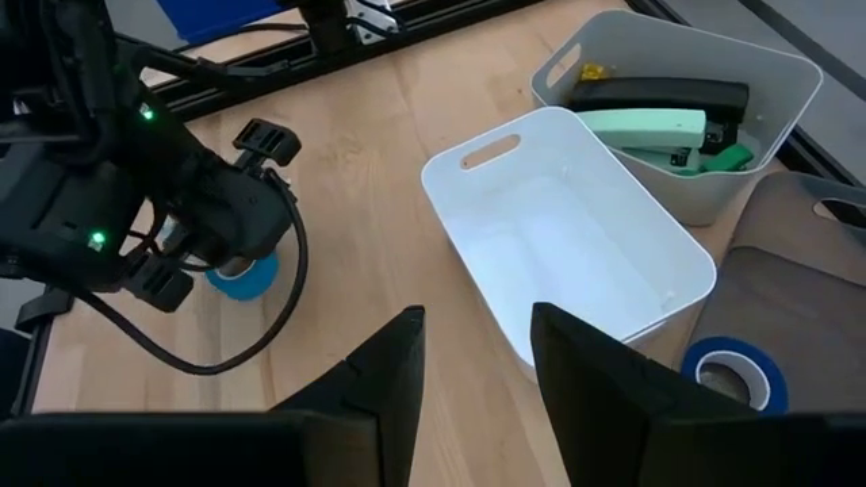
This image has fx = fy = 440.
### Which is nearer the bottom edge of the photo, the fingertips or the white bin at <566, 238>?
The fingertips are closer to the bottom edge than the white bin at <566, 238>.

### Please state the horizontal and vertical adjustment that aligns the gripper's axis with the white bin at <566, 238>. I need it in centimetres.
To center the white bin at <566, 238> on the tool axis, the gripper moves 10.5 centimetres right and 7.4 centimetres down.

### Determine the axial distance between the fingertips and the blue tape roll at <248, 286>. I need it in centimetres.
To be level with the blue tape roll at <248, 286>, the gripper must still advance 26.6 centimetres.

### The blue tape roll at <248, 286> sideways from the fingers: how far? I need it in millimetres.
Measured left/right from the fingertips, the blue tape roll at <248, 286> sits 182 millimetres left.

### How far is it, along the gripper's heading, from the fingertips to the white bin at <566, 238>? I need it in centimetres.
The white bin at <566, 238> lies ahead of the gripper tips, along the gripper axis, by 26.9 centimetres.

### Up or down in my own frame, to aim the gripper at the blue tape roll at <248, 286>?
To aim directly at the blue tape roll at <248, 286>, the end effector must shift, in its own frame, down.

